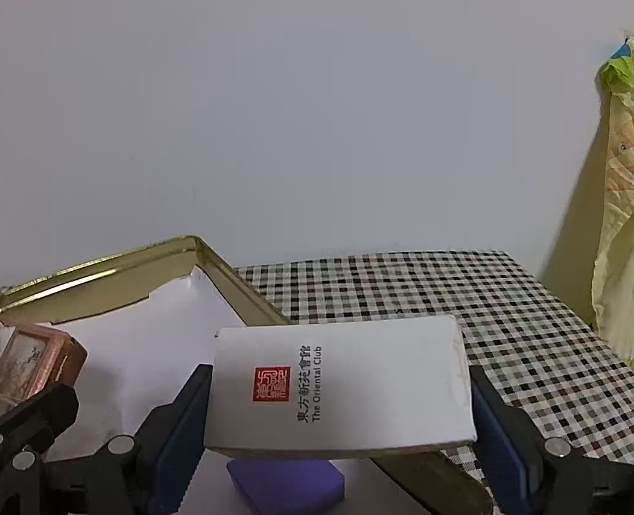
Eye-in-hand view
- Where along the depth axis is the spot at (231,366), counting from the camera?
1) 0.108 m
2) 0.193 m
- 1
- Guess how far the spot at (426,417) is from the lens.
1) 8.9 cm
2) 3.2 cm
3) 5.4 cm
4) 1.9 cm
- 1
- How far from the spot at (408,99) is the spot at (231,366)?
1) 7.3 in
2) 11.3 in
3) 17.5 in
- 2
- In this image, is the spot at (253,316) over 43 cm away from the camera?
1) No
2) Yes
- 1
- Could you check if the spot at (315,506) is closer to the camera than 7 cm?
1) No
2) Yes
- 1
